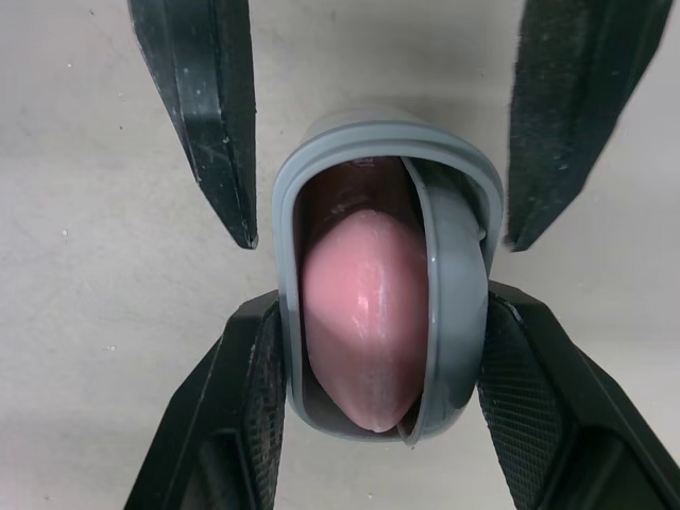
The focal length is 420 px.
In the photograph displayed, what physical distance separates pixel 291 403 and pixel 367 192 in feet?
0.155

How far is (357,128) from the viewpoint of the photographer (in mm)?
68

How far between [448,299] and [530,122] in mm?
33

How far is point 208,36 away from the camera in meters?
0.059

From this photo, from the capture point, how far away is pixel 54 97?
14.5 centimetres

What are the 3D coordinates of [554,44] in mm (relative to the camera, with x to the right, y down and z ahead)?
(33, -33, 64)

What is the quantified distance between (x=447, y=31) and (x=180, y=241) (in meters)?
0.121

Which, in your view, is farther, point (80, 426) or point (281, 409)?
point (80, 426)

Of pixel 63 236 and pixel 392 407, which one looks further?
pixel 63 236

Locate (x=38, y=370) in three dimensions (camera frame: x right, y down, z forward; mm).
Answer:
(-122, 46, 165)

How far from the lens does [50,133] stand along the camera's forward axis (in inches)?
5.83

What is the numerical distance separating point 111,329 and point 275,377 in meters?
0.116

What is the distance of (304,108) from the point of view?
147mm

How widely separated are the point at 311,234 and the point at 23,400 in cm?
16.5

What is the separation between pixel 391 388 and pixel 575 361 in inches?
1.14

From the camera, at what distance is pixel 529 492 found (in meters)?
0.066

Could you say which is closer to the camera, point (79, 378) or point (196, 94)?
point (196, 94)

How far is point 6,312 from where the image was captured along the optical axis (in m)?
0.161

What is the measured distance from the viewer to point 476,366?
0.248 ft

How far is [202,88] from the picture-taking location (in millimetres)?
62

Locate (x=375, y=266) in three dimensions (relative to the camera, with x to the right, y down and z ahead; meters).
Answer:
(0.005, 0.002, 0.067)
